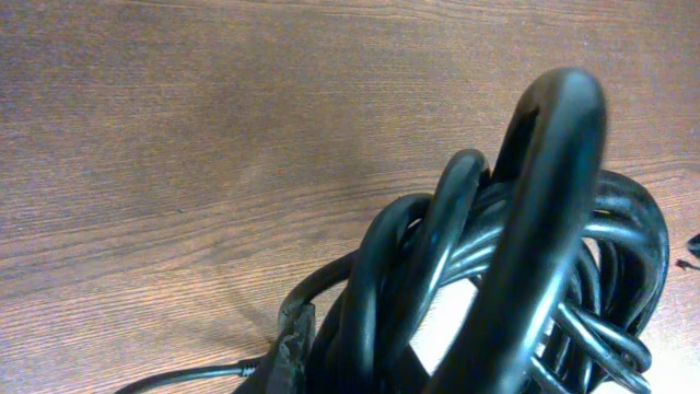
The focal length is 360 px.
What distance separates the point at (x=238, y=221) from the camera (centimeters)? Close to 23 cm.
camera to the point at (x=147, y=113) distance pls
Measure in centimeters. It's 22 cm away.
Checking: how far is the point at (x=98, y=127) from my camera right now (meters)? That's 0.21 m.
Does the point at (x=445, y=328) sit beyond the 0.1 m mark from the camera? yes
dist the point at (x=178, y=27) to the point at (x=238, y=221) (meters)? approx 0.13 m
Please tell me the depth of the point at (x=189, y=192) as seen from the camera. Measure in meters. Close to 0.22 m.
